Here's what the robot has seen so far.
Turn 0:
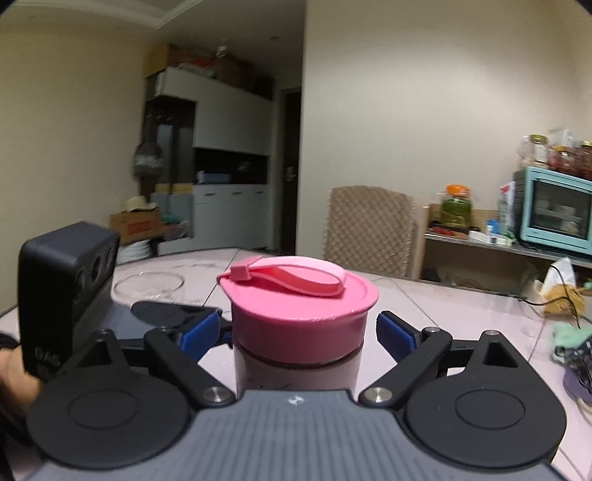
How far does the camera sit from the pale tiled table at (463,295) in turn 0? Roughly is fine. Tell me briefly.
Approximately 49 cm.
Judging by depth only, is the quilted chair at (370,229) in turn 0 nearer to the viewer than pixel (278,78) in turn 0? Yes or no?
Yes.
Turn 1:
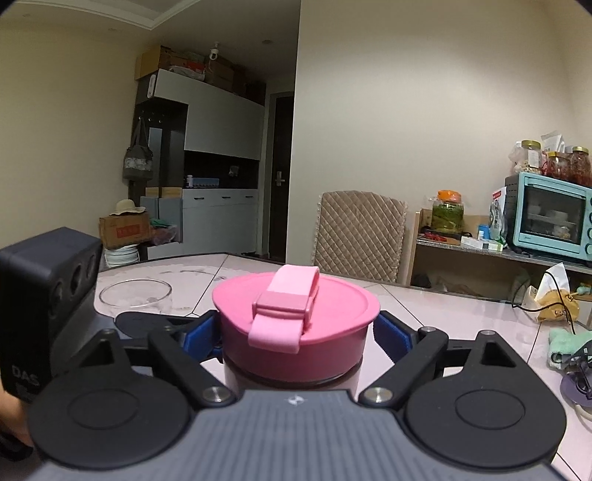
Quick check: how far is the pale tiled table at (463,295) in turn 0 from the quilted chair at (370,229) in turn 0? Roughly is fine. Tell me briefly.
Somewhere around 75 cm.
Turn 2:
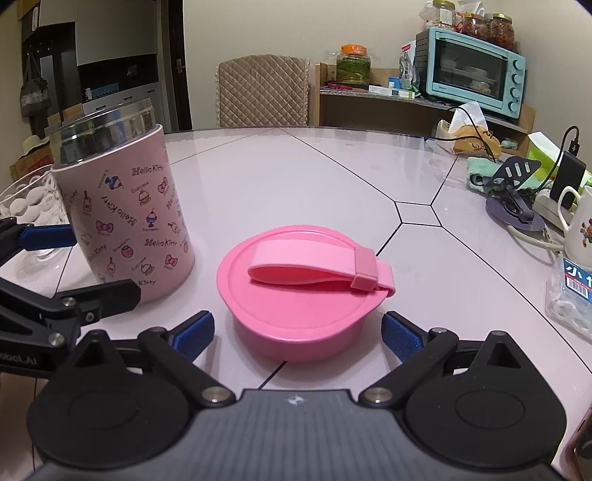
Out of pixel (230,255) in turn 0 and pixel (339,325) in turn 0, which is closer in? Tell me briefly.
pixel (339,325) in turn 0
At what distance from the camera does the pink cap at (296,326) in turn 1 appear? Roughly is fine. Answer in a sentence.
It's 10 cm away.
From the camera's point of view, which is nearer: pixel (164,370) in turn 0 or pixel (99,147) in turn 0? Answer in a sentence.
That would be pixel (164,370) in turn 0.
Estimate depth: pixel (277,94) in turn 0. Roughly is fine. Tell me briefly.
Estimated at 295 cm.
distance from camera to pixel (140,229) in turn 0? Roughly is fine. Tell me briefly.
Looks like 189 cm.
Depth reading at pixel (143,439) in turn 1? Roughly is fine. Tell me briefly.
4 cm, roughly.
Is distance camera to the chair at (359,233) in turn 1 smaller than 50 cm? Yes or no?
No.
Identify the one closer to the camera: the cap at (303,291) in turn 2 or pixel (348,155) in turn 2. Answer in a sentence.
Pretty sure it's the cap at (303,291) in turn 2.
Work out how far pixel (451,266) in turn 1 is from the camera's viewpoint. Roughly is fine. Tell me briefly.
Around 111 cm.
